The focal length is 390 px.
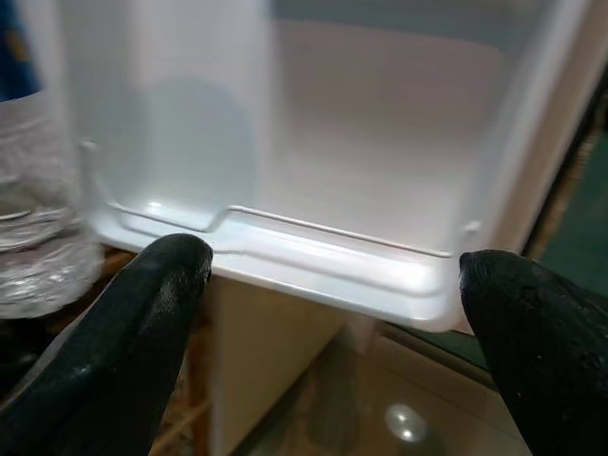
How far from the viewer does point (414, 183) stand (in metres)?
0.286

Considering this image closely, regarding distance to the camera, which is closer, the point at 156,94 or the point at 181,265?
the point at 181,265

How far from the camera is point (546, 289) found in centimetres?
7.2

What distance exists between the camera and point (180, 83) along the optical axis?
0.315 metres

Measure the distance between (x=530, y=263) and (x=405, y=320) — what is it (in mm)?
232

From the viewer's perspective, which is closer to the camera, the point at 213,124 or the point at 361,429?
the point at 213,124

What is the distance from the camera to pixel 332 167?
0.306 m

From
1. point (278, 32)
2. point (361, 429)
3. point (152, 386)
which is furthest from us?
point (361, 429)

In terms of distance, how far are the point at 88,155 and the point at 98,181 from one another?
0.023 meters

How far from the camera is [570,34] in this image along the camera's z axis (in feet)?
0.679

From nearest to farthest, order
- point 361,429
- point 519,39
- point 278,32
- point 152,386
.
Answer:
point 152,386 → point 519,39 → point 278,32 → point 361,429

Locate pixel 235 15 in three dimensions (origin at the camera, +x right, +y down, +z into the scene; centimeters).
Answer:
(-5.1, -15.3, 28.3)

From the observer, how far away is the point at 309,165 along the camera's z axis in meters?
0.312

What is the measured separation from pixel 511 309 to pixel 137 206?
328 mm

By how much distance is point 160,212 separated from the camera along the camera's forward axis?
1.183 ft

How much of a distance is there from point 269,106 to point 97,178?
6.38 inches

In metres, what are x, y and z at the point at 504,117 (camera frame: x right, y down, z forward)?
(0.126, -0.067, 0.241)

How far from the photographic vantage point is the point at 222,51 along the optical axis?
29.7 cm

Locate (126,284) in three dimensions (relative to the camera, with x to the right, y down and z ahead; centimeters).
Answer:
(-3.3, 1.1, 7.0)

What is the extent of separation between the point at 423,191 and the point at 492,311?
213 millimetres

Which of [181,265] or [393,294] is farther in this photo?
[393,294]

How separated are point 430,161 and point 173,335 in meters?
0.241

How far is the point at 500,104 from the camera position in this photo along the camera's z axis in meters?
0.244
